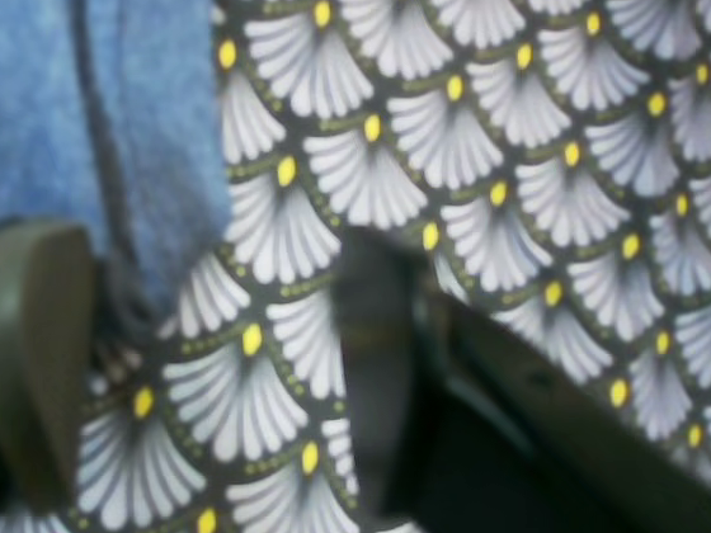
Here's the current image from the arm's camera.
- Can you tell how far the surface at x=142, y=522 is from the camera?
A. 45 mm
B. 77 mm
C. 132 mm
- C
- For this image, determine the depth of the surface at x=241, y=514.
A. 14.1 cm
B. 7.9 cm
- A
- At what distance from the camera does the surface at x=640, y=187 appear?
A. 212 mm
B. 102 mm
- A
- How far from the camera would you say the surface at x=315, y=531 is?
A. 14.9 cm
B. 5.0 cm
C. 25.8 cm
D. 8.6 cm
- A
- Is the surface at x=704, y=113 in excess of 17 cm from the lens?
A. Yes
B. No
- A
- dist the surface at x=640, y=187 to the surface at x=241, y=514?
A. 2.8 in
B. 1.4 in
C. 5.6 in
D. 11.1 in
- C
